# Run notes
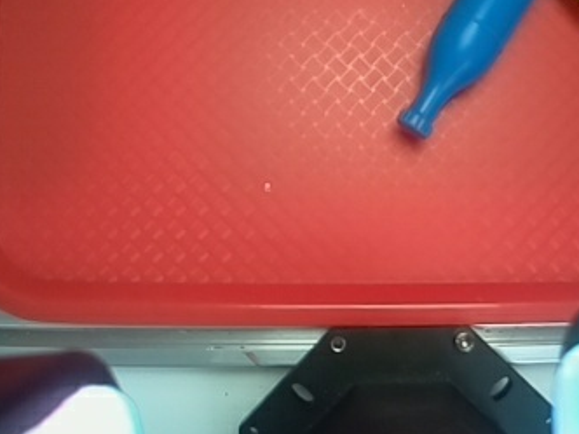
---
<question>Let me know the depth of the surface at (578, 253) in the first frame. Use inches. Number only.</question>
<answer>10.6</answer>
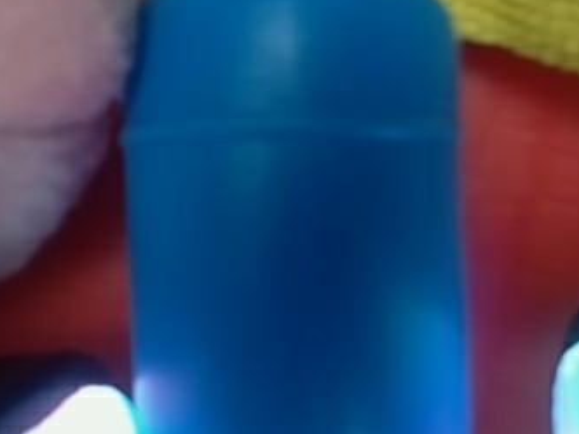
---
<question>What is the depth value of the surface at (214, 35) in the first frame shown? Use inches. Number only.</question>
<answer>11.1</answer>
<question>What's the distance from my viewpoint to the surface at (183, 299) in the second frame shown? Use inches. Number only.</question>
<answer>1.8</answer>
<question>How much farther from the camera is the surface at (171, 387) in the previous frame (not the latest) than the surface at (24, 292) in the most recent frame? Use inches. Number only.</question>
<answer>8.4</answer>
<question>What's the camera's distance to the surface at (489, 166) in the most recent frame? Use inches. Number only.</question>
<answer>2.8</answer>
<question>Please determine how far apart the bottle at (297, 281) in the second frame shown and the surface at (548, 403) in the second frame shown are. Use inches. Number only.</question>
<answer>2.0</answer>
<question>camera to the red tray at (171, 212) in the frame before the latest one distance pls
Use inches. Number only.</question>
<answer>11.1</answer>
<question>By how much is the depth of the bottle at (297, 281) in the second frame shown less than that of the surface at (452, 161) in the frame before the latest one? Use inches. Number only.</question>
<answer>9.1</answer>
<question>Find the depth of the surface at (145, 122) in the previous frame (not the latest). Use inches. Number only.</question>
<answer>11.2</answer>
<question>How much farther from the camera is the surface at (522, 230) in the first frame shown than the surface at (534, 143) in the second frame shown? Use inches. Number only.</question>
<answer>7.9</answer>
